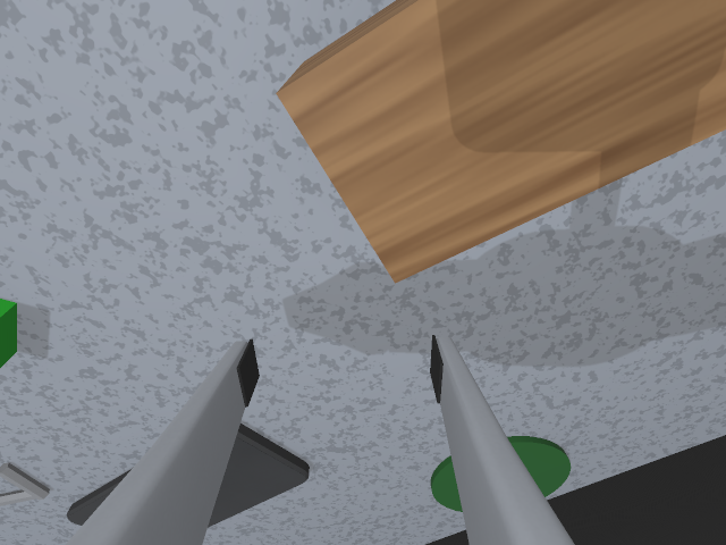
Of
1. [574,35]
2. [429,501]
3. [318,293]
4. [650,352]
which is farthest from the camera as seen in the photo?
[429,501]

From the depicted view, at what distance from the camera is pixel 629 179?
13.5 centimetres

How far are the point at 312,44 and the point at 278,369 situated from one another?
138 millimetres

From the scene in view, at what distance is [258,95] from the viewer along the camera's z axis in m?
0.113

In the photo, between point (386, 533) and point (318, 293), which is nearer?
point (318, 293)

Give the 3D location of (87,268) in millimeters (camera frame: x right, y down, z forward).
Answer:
(-107, -2, 144)

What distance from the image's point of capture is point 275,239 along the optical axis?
0.141 metres

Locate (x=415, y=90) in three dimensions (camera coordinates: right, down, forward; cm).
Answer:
(0.9, -3.1, 6.3)

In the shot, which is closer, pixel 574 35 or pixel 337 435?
pixel 574 35

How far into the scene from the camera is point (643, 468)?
191.7 cm

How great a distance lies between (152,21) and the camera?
0.333 ft

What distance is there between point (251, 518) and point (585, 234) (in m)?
0.284

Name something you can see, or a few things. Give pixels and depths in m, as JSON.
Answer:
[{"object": "block", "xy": [501, 110], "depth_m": 0.065}]

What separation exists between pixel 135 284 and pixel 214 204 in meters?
0.051

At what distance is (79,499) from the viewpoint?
9.47 inches

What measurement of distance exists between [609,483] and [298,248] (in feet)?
8.382

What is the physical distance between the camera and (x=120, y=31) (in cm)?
10.2

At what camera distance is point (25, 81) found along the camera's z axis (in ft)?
0.354
